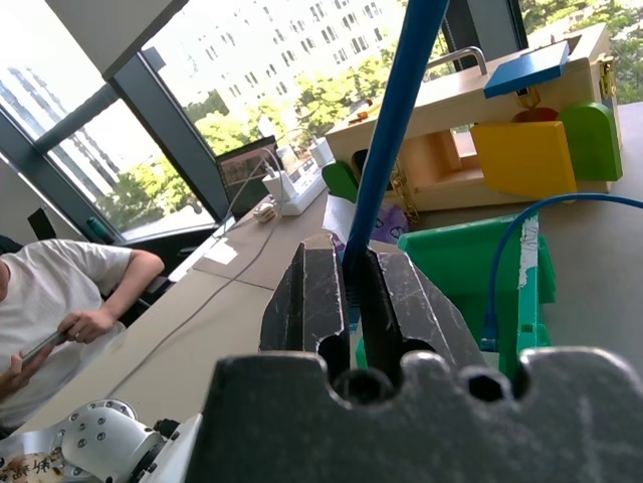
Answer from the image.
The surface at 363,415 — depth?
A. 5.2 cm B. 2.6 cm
A

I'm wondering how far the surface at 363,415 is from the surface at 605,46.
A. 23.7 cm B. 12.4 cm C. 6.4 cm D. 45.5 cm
D

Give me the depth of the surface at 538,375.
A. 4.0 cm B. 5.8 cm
B

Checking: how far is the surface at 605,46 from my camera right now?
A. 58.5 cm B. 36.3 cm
B

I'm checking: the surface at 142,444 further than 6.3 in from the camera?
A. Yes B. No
A

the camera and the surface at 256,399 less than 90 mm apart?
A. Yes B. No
A

